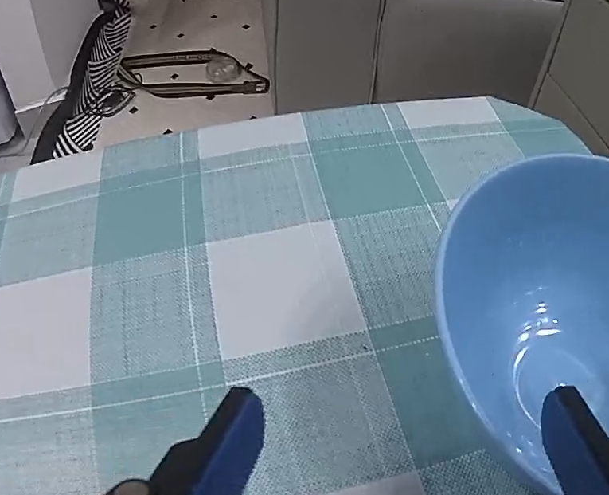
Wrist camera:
Length of the straight line joining the teal checked cloth located at (107, 342) and pixel (496, 88)? Reply in plain English.
~90.6 cm
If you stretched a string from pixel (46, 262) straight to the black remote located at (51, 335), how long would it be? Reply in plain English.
I can't answer that: there isn't a black remote in the photo.
